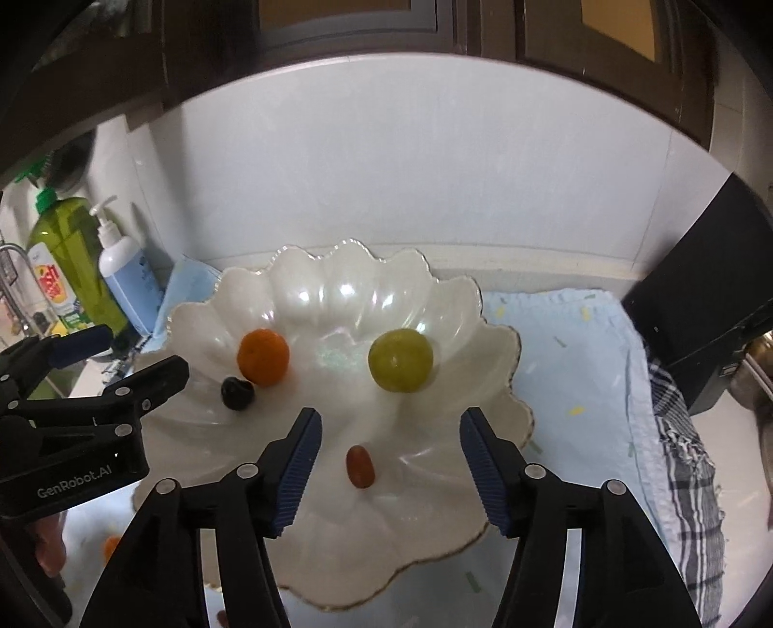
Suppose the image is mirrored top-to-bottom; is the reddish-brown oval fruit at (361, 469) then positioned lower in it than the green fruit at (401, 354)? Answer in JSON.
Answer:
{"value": "no"}
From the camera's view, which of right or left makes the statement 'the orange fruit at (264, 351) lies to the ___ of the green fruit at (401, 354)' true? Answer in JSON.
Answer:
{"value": "left"}
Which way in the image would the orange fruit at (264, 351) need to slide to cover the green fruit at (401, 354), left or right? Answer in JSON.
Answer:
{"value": "right"}
